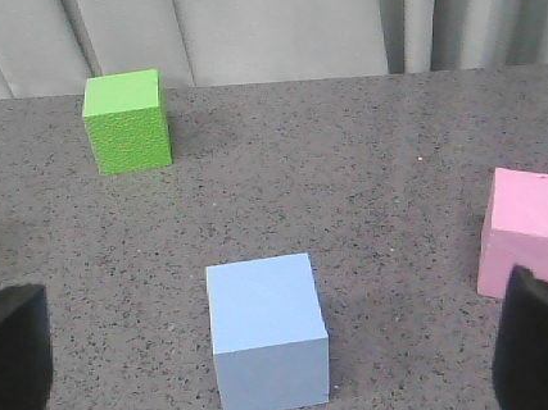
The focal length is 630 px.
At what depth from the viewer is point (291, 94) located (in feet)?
1.992

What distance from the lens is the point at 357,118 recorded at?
22.37 inches

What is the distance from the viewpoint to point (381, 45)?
0.612 m

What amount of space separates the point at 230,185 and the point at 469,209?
0.609 feet

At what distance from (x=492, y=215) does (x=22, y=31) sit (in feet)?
1.474

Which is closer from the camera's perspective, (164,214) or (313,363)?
(313,363)

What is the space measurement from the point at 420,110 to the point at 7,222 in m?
0.364

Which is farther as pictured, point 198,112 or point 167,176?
point 198,112

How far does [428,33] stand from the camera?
61.1cm

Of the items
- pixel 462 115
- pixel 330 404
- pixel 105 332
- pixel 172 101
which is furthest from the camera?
pixel 172 101

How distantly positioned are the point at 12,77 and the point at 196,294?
13.28 inches

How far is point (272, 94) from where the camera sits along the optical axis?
23.99 inches

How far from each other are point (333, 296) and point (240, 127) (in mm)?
213

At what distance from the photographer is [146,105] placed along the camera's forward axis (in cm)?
49.4

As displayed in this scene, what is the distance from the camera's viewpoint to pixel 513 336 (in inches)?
3.79

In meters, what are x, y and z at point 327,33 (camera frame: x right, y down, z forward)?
(0.052, -0.164, 0.598)

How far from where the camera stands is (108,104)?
49.9 cm

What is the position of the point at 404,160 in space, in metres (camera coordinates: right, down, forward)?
(0.108, -0.037, 0.517)

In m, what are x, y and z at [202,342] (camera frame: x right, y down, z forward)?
(-0.045, 0.085, 0.395)

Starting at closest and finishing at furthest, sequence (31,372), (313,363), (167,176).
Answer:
(31,372), (313,363), (167,176)

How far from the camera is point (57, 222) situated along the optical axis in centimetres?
48.8

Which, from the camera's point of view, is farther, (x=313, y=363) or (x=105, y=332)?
(x=105, y=332)

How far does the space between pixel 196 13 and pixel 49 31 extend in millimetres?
138
